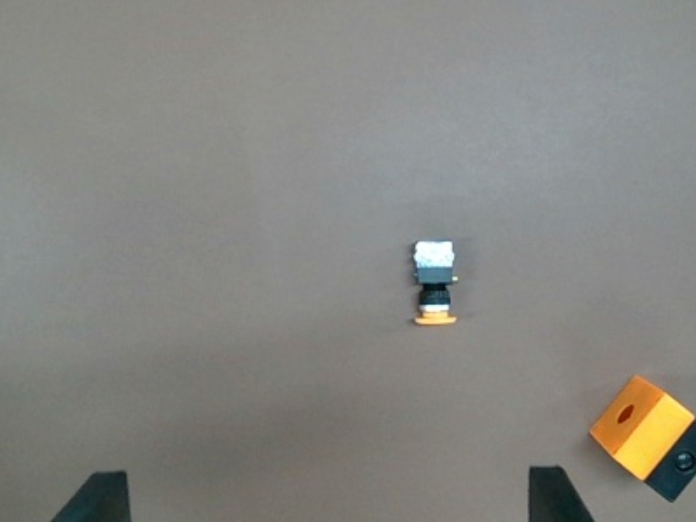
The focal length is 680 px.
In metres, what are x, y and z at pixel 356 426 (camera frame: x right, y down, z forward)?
(0.009, 0.159, 0.662)

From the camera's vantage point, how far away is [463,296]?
0.648 meters

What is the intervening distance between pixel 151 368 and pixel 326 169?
0.259 metres

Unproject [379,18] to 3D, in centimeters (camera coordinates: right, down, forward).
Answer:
(3.1, -23.3, 63.9)

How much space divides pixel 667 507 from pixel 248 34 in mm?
608

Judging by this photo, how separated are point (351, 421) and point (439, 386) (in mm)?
91

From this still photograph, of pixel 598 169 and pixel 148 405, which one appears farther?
pixel 148 405

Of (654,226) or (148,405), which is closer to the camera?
(654,226)

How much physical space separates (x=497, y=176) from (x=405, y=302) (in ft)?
0.487

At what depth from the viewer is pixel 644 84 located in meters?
0.624

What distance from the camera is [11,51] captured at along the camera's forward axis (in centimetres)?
66.8

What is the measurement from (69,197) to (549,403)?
50.7cm

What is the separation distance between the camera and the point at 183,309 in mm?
668

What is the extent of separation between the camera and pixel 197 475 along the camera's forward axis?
0.676 meters

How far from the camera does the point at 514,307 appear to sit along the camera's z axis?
2.115ft

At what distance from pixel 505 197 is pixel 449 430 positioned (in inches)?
9.06

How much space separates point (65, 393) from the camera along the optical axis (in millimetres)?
681

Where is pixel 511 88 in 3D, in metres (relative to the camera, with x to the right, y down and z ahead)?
(0.155, -0.165, 0.634)

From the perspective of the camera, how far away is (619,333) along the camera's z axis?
639mm

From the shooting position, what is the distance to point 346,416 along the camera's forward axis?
26.06 inches
